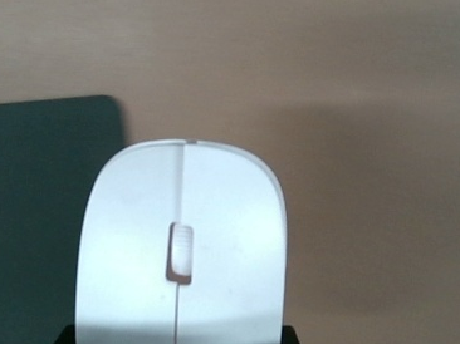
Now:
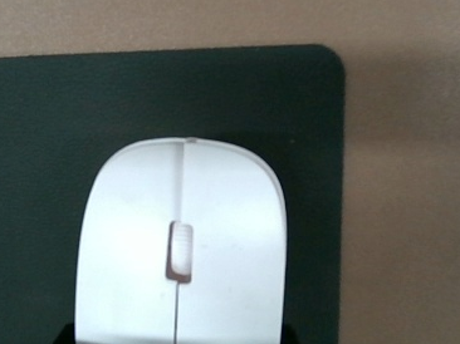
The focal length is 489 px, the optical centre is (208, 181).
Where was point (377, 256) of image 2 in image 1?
hidden
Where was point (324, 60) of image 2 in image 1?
[102, 103]
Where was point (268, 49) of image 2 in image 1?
[66, 98]
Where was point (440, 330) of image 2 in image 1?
hidden
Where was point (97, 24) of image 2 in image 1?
out of view
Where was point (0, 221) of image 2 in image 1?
out of view
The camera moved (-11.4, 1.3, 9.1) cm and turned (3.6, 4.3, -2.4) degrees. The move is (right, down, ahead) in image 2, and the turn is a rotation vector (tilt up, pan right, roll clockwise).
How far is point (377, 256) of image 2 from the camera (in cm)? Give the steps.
In image 1: hidden, so can't triangulate
Depth by eye ≈ 18.0 cm
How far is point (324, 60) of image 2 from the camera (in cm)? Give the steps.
In image 1: (102, 103)
Lens distortion: small
With the camera's turn undone = (102, 103) rotated by (-3.6, -4.3, 2.4) degrees = (67, 128)
Parallax in x = 67 - 324 = -257 px
Pixels from centre = 67 - 208 = -141 px
Depth = (focal length · move right - pixels from centre · move ahead) / parallax = (489 · (-11.4) - (-141) · 9.1) / (-257) = (-5574.6 - (-1283.1)) / (-257) = -4291.5 / (-257) = 16.7 cm
